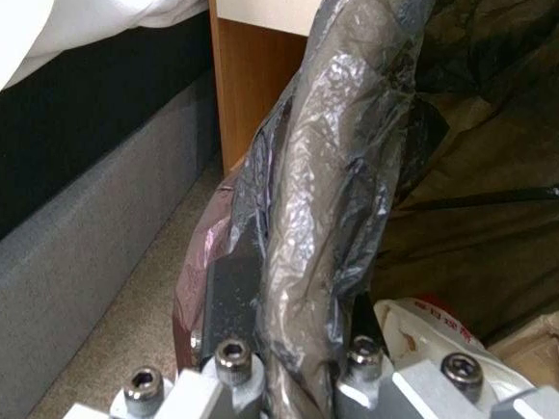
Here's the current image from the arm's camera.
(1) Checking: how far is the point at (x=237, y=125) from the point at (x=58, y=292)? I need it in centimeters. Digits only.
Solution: 33.0
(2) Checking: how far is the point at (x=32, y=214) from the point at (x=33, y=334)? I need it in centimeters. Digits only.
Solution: 11.4
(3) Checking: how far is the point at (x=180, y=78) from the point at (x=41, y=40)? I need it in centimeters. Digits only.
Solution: 28.1
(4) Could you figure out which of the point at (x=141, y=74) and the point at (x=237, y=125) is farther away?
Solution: point at (x=237, y=125)
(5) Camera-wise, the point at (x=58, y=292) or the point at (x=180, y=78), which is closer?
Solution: point at (x=58, y=292)
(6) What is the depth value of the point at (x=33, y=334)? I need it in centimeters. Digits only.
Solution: 54.8
